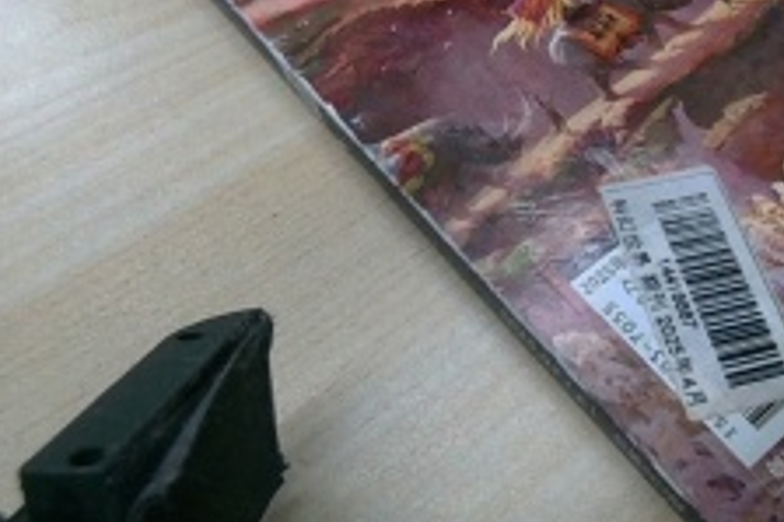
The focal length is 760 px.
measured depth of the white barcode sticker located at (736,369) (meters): 0.11
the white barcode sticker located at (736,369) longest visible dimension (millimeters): 39
